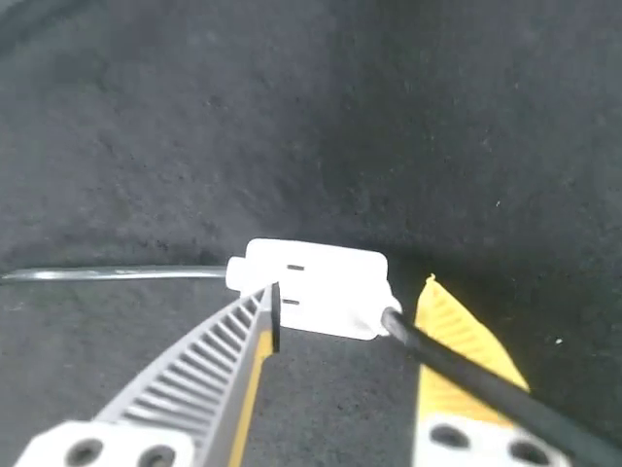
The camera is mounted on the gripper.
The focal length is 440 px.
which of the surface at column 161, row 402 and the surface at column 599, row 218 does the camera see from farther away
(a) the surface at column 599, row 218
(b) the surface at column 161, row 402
(a) the surface at column 599, row 218
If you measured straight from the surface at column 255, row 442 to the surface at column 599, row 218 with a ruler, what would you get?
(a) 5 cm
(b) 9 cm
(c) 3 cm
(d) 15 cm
(d) 15 cm
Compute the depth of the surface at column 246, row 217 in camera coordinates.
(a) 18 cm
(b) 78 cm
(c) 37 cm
(a) 18 cm
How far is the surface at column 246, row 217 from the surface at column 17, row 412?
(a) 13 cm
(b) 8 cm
(a) 13 cm
